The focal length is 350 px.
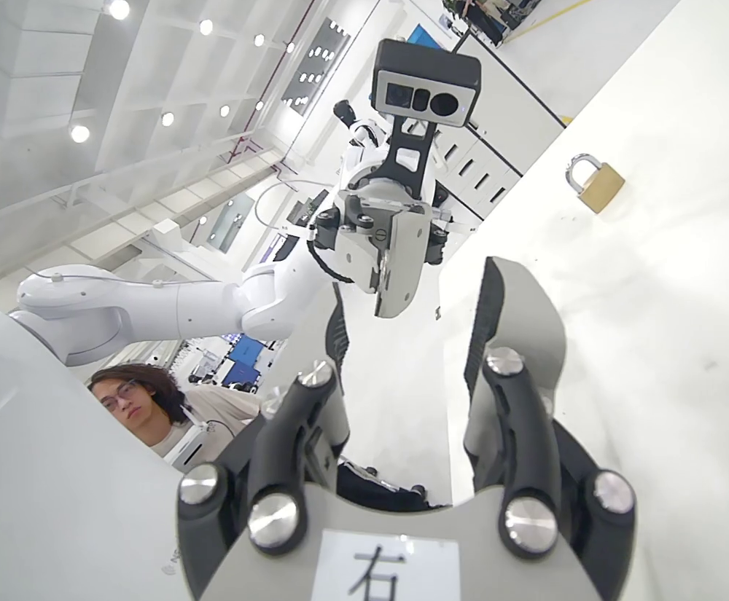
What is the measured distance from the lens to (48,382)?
0.375m

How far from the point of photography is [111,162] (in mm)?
4033

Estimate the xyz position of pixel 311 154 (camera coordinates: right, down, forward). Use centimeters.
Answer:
(-81.6, -236.7, 553.7)

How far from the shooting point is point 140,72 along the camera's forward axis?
3.493 m

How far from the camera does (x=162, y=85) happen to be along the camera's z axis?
387.5 cm

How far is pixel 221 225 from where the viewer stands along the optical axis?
5.740 meters

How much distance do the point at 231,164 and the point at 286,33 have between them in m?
2.160

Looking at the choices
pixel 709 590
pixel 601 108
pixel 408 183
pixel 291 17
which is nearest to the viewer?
pixel 709 590

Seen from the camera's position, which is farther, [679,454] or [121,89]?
[121,89]

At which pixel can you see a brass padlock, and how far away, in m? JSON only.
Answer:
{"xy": [595, 183], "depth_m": 0.348}

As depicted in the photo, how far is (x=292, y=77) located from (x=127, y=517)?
6.318 metres

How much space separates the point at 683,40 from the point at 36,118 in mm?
4265

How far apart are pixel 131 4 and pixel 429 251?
13.888 ft

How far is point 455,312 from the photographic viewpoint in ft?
1.833

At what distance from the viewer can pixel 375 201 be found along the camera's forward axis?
24.1 cm

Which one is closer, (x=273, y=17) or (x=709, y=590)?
(x=709, y=590)

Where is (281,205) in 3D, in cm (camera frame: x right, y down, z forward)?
(-128.7, -155.1, 556.6)

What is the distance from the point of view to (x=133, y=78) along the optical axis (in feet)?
11.351
